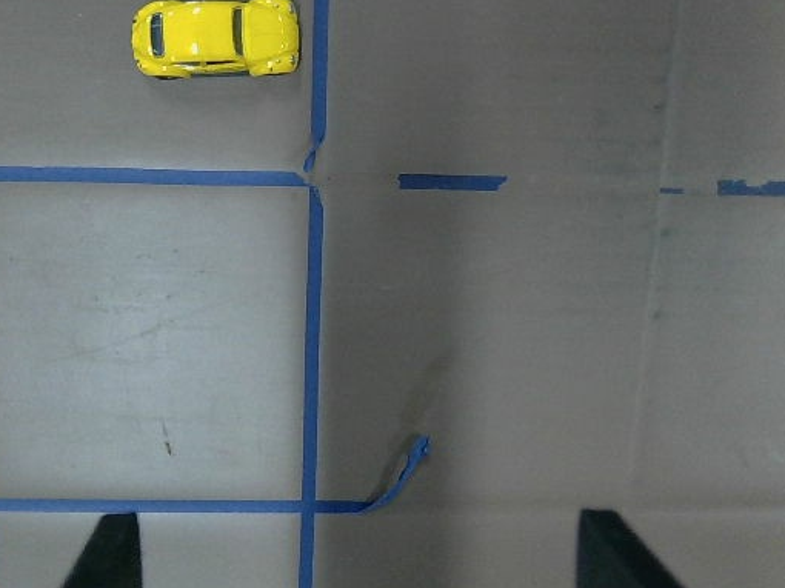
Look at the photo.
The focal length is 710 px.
Shift needed to aim at the yellow beetle car at (182,39), excluding any forward motion, in millimetres? A rough figure will do. Use a full sentence.
Answer: The alignment correction needed for the yellow beetle car at (182,39) in the end effector's frame is 88 mm left and 162 mm up.
How far forward is the yellow beetle car at (182,39), measured from the fingertips along where the gripper points, in millimetres? A rough figure will do. Use a full sentence.
Answer: The approach-axis offset between the TCP and the yellow beetle car at (182,39) is 288 mm.
